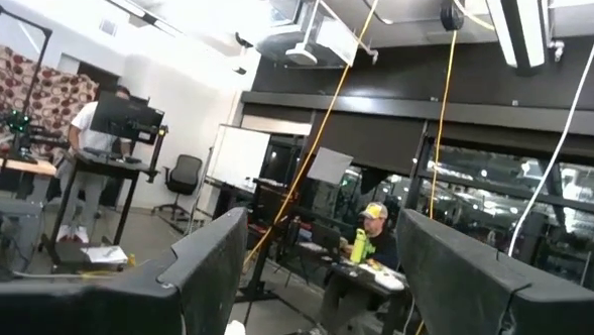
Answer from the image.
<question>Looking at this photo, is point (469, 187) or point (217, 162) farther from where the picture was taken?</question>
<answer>Point (217, 162)</answer>
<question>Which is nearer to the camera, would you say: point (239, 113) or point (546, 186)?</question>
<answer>Point (546, 186)</answer>
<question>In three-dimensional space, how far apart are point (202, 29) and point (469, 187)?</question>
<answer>3.71 metres</answer>
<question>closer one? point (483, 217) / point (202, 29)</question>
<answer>Point (483, 217)</answer>
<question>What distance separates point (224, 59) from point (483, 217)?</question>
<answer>3.35 metres</answer>
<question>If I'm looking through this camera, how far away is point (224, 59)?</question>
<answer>3.92 metres</answer>
